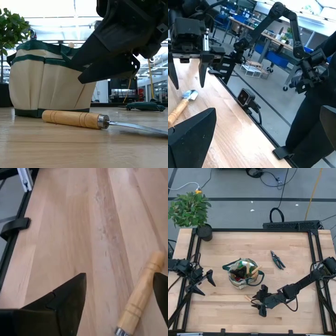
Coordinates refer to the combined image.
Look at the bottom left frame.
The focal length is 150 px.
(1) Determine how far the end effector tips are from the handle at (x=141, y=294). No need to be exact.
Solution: 6 cm
